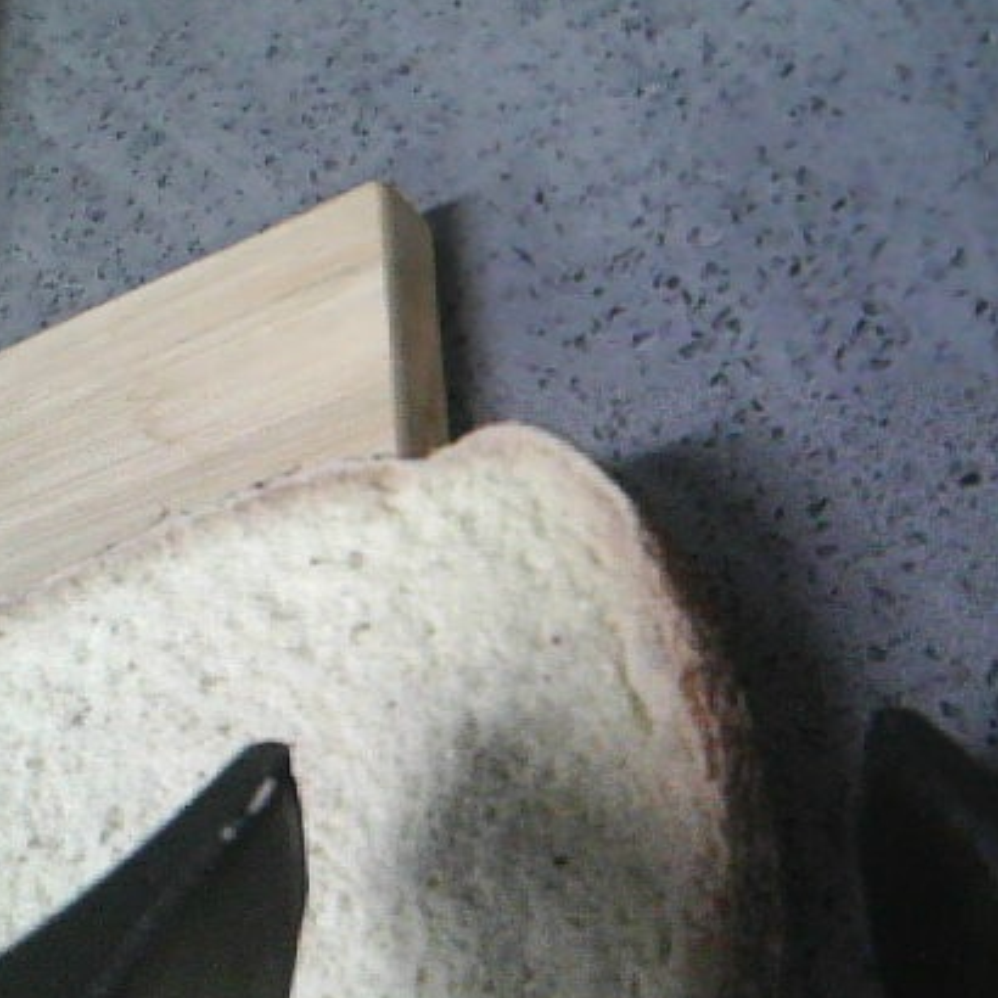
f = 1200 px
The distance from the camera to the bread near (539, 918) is 0.128 m.
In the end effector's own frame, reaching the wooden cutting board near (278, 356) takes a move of 0.054 m left, 0.019 m up and 0.104 m forward.
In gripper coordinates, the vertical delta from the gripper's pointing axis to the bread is 0.017 m down.
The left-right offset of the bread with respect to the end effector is 0.006 m left.
